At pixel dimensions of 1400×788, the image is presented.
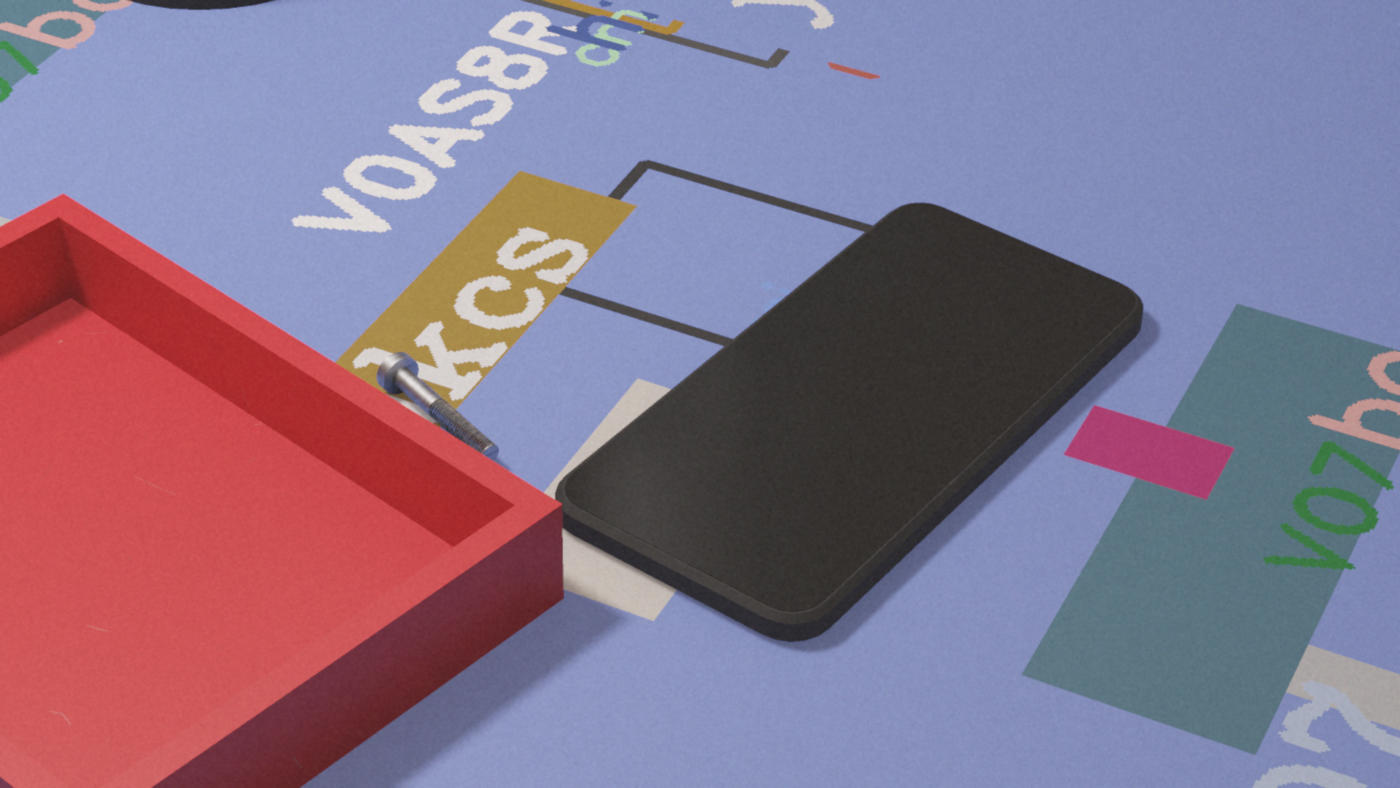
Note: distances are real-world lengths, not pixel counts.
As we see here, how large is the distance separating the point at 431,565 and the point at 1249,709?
16.7 centimetres

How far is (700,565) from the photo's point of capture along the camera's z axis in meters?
0.605

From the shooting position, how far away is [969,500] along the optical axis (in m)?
0.635

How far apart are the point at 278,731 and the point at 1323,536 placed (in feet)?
0.755

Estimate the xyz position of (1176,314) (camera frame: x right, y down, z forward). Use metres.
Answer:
(0.113, -0.019, 0.689)

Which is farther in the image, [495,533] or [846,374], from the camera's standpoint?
[846,374]

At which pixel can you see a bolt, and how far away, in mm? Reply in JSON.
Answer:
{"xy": [409, 383], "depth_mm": 653}

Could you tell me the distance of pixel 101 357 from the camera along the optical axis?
2.180 ft

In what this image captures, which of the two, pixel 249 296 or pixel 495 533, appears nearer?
pixel 495 533

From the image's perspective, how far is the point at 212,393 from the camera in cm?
65.5

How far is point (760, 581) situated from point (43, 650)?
0.147 metres

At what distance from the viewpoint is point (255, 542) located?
2.022 ft

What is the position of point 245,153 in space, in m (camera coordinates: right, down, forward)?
(-0.115, -0.061, 0.735)

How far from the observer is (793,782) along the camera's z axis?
569 mm

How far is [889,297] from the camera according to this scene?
67.8cm

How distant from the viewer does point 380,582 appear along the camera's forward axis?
0.607 meters

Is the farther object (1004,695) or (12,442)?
(12,442)

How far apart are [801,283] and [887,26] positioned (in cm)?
12.9
